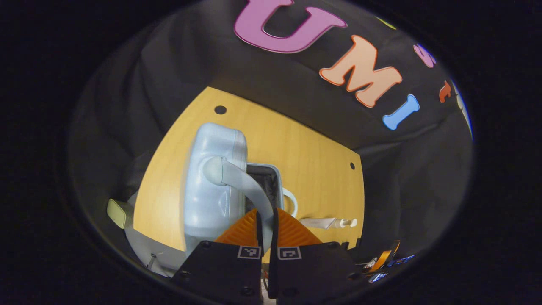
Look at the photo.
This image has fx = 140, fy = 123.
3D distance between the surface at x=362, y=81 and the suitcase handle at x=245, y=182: 21.4 inches
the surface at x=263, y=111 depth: 24.3 inches
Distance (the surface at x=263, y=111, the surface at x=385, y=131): 27.4 inches
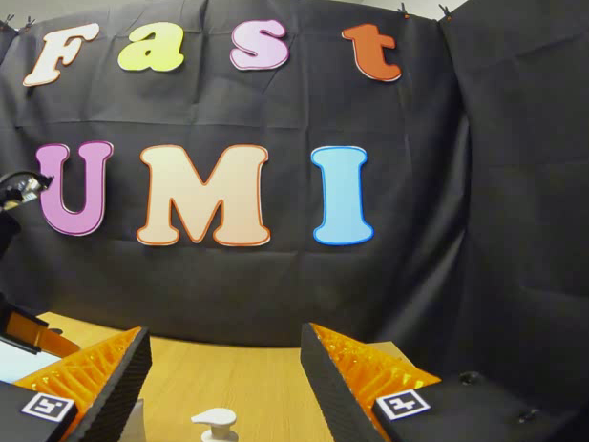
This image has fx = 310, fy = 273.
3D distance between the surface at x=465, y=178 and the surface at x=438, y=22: 30.5 inches
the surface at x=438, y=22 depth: 36.4 inches
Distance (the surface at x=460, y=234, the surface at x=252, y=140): 30.3 inches
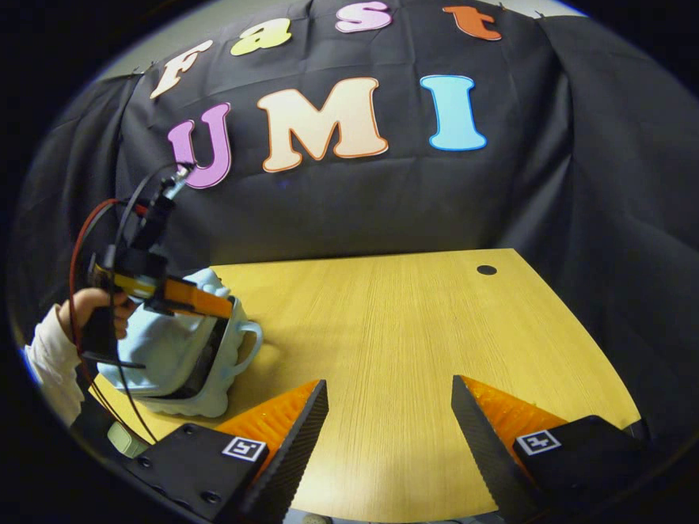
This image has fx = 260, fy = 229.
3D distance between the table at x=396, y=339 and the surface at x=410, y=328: 1.8 inches
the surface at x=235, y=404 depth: 14.2 inches
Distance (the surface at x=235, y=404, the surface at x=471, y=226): 33.2 inches
